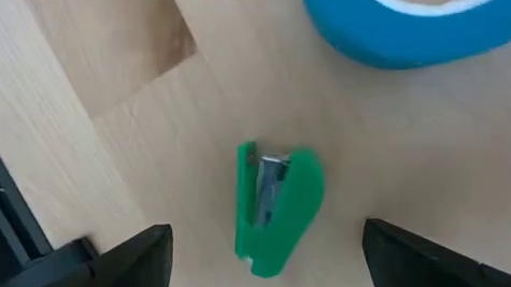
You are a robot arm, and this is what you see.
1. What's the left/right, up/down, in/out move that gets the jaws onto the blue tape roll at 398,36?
2.5 cm to the right, 5.7 cm up and 1.6 cm back, gripper frame.
